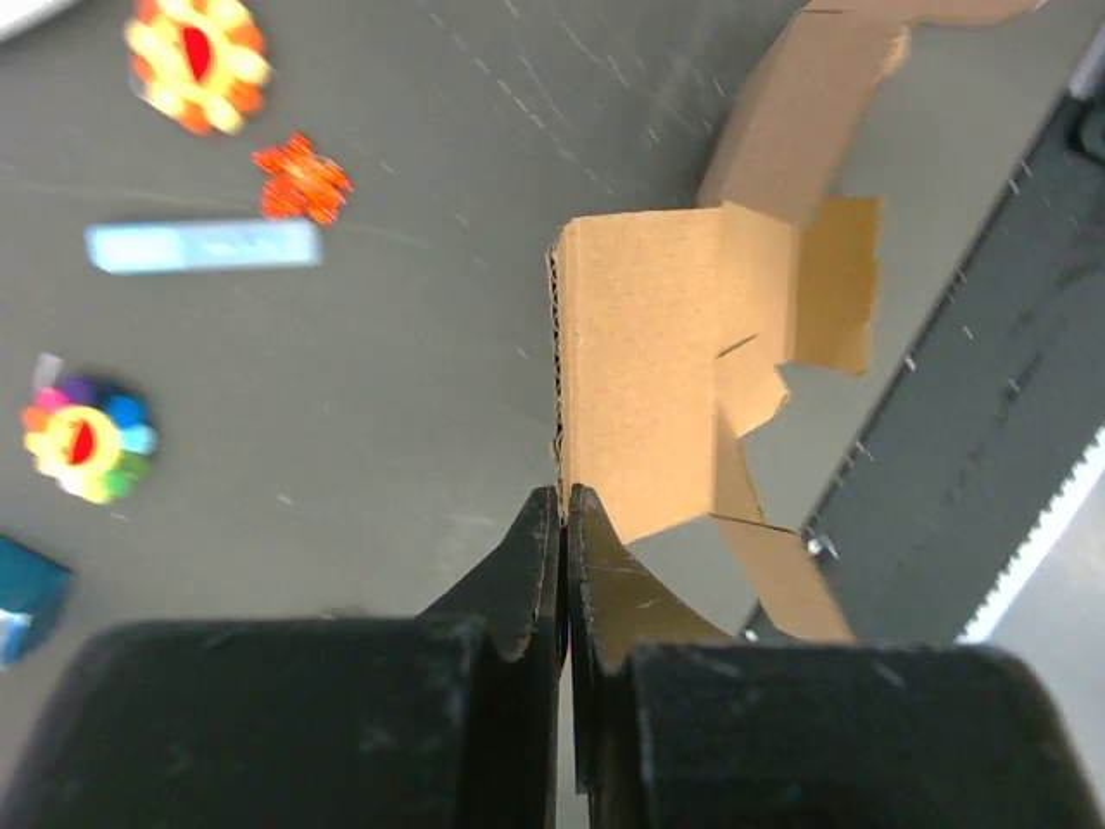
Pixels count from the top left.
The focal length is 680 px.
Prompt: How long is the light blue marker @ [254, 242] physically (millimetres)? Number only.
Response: 122

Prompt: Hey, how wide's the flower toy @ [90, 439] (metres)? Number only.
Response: 0.075

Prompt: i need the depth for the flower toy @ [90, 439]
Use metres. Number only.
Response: 0.379

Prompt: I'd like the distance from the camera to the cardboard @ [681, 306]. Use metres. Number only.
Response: 0.166

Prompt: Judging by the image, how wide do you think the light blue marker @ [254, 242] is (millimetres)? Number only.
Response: 24

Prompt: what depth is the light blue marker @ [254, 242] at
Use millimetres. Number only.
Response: 354

